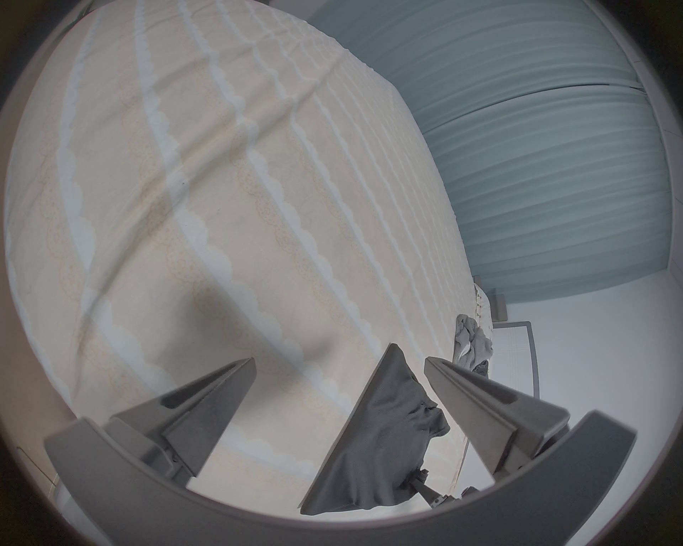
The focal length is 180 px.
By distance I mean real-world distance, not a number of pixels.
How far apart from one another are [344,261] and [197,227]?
141 mm

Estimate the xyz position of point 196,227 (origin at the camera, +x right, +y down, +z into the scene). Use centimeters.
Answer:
(-9.5, -3.0, 10.0)

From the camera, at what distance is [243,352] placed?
11.1 cm

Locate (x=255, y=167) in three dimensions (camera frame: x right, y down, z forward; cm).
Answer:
(-7.3, -9.1, 13.7)

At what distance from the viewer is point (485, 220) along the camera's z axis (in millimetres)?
1187

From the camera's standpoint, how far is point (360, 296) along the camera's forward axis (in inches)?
8.26

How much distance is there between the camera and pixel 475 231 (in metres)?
1.280

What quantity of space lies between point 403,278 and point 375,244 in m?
0.087

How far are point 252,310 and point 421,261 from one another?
348 millimetres

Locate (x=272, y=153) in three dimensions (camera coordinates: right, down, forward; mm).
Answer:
(-65, -114, 150)

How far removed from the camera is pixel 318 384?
0.490 feet

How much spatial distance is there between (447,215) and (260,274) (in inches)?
35.39

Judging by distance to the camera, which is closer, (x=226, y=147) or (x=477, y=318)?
(x=226, y=147)

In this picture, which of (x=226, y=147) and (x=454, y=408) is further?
(x=226, y=147)

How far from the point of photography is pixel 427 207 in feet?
1.653

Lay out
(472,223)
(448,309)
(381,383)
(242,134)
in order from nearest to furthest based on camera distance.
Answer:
1. (242,134)
2. (381,383)
3. (448,309)
4. (472,223)

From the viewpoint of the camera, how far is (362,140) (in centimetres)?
28.2

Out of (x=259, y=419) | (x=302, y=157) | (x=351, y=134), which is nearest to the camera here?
(x=259, y=419)

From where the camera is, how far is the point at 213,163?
0.358ft

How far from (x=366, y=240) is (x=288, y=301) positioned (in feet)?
0.449

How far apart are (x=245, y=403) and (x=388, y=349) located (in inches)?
7.20

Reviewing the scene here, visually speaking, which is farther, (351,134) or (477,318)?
(477,318)

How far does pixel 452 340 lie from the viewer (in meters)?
0.512
